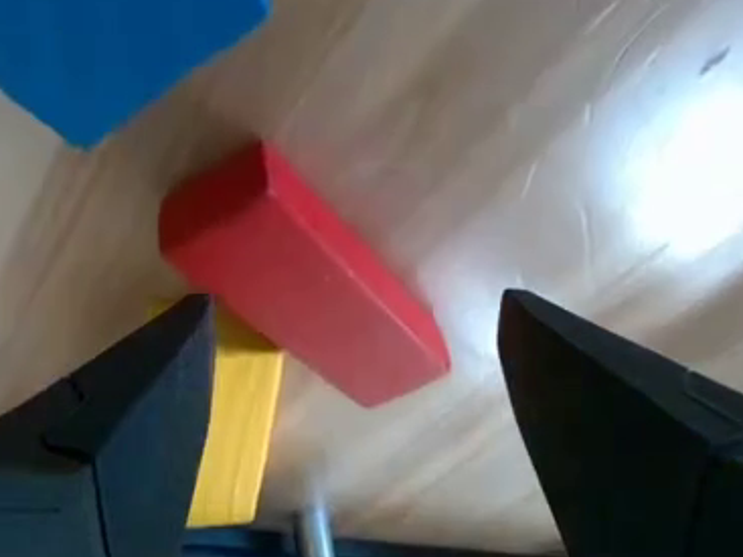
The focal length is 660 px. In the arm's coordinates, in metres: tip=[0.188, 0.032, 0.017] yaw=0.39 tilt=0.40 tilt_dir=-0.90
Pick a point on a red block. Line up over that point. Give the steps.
Red block: at (300, 278)
Going straight down, the gripper lands at: (342, 225)
Gap right in the picture ≈ -0.008 m
Gap up in the picture ≈ -0.007 m
Picture right, in the arm's axes = (cos(yaw), sin(yaw)) = (cos(0.39), sin(0.39)) = (0.925, 0.380)
Picture up, in the arm's axes = (-sin(yaw), cos(yaw)) = (-0.380, 0.925)
Move = gap right × picture right + gap up × picture up = -0.008 × (0.925, 0.380) + (-0.007) × (-0.380, 0.925) = (-0.005, -0.010) m
Goal = tip + move = (0.188, 0.032) + (-0.005, -0.010) = (0.183, 0.022) m
Length of the move = √((-0.005)² + (-0.010)²) = 0.011 m
Already lined up (within 0.02 m)? 0.011 < 0.02, so yes
